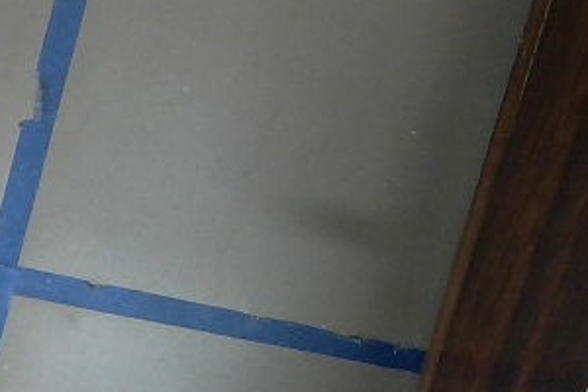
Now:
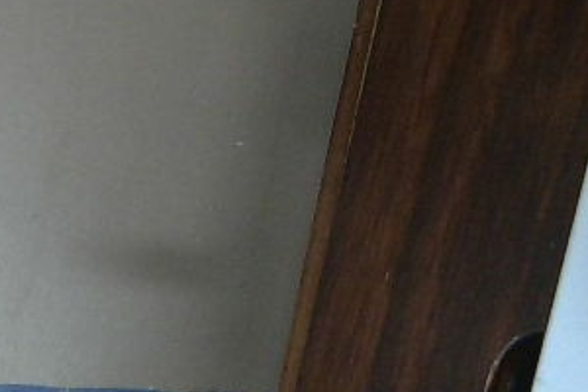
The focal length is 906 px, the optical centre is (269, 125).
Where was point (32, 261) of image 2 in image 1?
[240, 210]
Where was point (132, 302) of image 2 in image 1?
[314, 254]
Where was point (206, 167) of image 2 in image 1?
[384, 149]
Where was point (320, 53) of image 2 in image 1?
[488, 62]
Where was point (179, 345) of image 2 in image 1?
[349, 295]
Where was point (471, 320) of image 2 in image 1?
out of view
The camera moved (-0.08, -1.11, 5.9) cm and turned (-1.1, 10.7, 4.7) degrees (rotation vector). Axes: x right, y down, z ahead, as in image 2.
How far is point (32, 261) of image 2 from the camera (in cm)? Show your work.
Match in image 1: (240, 210)
Lens distortion: small
Without the rotation = (240, 210) rotated by (1.1, -10.7, -4.7) degrees = (75, 203)
Parallax in y = 203 - 261 = -58 px
Pixels from centre = 203 - 125 = 78 px
Depth = (focal length · move down - pixels from centre · move ahead) / parallax = (906 · (-1.11) - 78 · 5.9) / (-58) = (-1005.66 - 460.2) / (-58) = -1465.86 / (-58) = 25.3 cm
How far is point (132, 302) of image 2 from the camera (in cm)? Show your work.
Match in image 1: (314, 254)
Lens distortion: small
Without the rotation = (314, 254) rotated by (1.1, -10.7, -4.7) degrees = (154, 240)
Parallax in y = 240 - 302 = -62 px
Pixels from centre = 240 - 125 = 115 px
Depth = (focal length · move down - pixels from centre · move ahead) / parallax = (906 · (-1.11) - 115 · 5.9) / (-62) = (-1005.66 - 678.5) / (-62) = -1684.16 / (-62) = 27.2 cm
